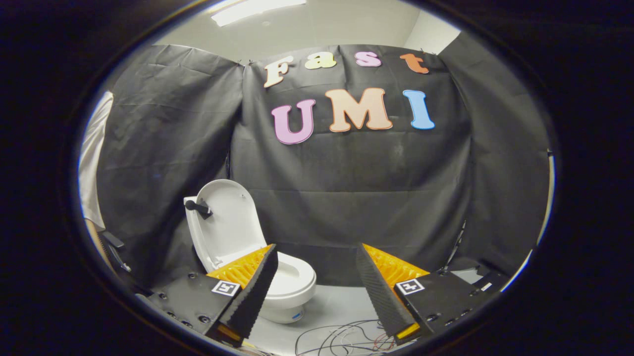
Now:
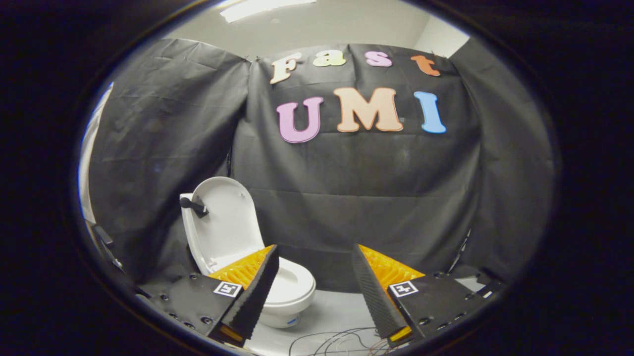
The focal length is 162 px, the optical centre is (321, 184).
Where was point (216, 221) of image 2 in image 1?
[220, 222]
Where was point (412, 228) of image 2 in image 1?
[406, 221]
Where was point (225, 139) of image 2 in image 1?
[223, 143]
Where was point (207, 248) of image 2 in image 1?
[213, 248]
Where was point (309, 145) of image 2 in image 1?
[304, 146]
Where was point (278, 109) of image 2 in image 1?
[273, 112]
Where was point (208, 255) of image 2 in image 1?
[214, 254]
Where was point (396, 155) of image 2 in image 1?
[388, 152]
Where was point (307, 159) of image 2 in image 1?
[302, 159]
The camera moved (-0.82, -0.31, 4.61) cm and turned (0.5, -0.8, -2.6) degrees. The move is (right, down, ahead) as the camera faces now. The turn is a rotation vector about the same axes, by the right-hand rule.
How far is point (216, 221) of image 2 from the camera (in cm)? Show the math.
Same point in image 1: (220, 222)
Lens distortion: too large to triangulate
Depth ~ 56.8 cm
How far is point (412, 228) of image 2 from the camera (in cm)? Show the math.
Same point in image 1: (406, 221)
Lens distortion: too large to triangulate
Depth ~ 72.6 cm
